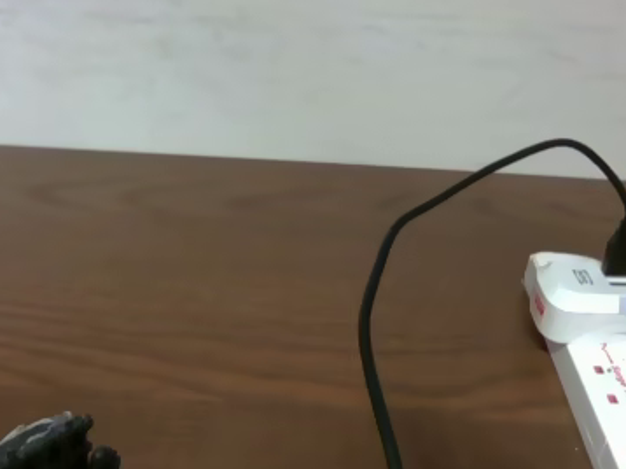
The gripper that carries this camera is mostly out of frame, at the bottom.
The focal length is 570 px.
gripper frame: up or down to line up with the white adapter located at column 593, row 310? down
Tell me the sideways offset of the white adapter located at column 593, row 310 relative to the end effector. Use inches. 5.7 inches to the right
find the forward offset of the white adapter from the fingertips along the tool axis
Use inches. 9.1 inches
